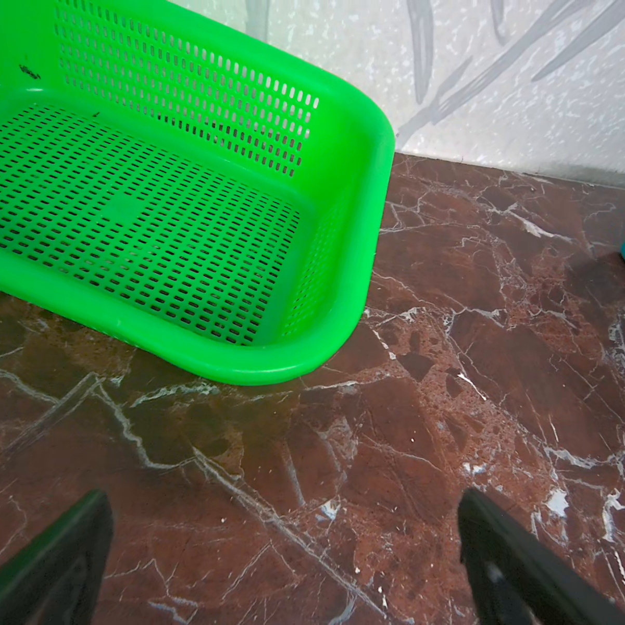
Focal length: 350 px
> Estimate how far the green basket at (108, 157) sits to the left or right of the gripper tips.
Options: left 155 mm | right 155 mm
left 155 mm
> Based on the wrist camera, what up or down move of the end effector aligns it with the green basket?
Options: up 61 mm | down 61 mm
up 61 mm
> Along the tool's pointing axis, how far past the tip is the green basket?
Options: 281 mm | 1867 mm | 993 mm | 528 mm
281 mm
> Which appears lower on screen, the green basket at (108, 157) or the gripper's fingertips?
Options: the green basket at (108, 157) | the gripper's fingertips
the gripper's fingertips
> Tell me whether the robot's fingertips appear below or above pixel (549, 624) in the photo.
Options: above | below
above
